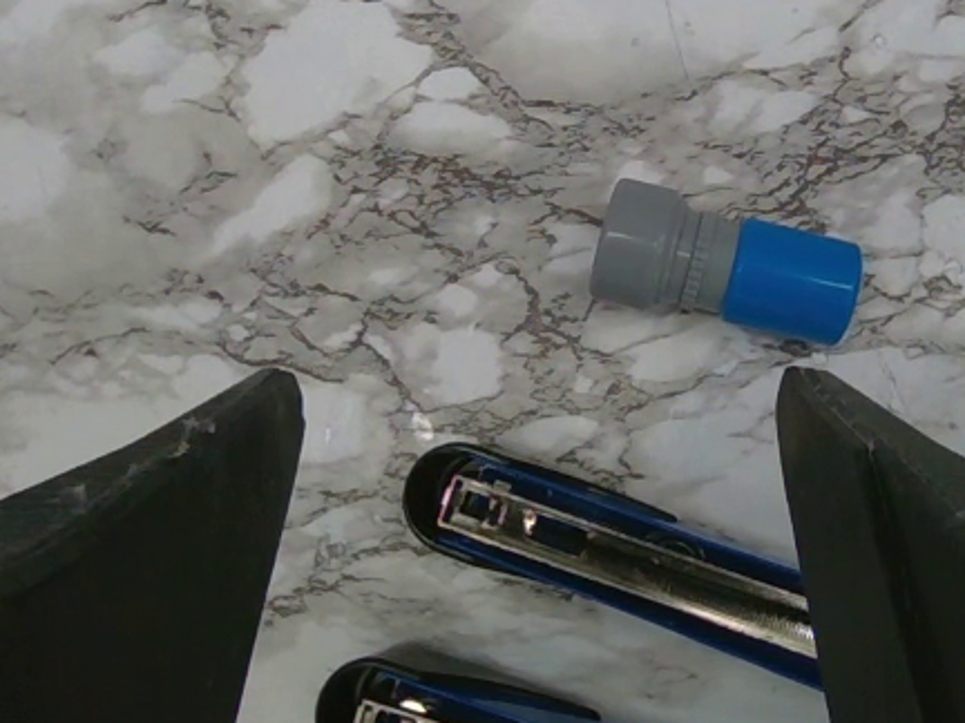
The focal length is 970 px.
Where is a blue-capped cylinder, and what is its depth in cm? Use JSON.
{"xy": [760, 273], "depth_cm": 23.7}
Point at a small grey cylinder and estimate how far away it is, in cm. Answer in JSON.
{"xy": [669, 246], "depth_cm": 23.9}
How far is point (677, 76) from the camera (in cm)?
27.4
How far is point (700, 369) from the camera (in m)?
0.26
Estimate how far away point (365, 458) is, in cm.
26.6
